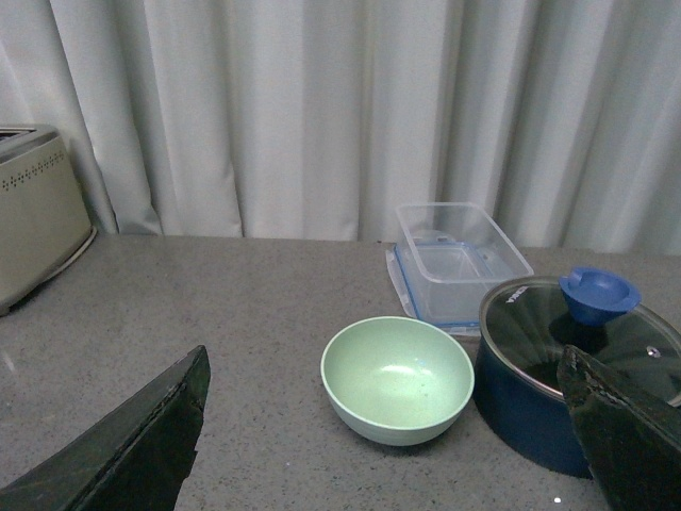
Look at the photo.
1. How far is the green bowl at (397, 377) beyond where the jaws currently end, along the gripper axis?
0.245 m
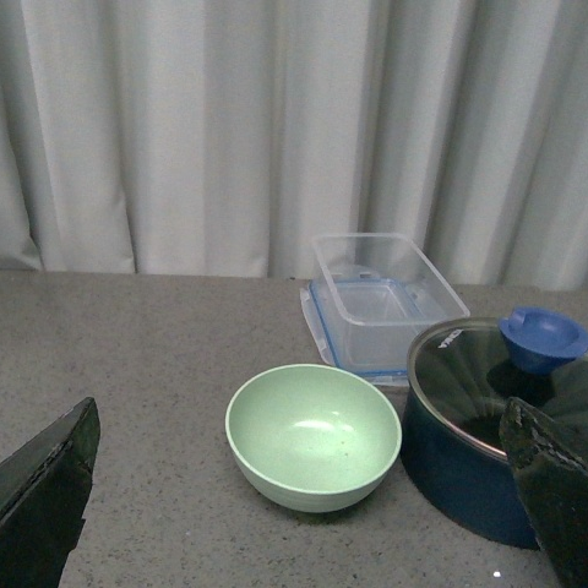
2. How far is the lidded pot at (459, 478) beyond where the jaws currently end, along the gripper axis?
0.165 m
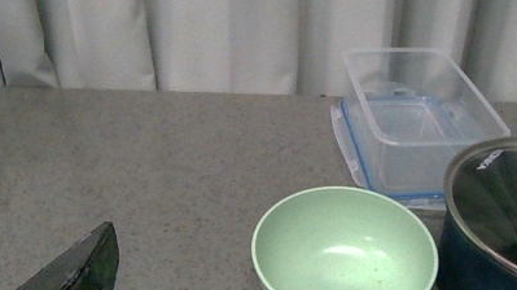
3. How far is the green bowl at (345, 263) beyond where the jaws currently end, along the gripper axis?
0.243 m
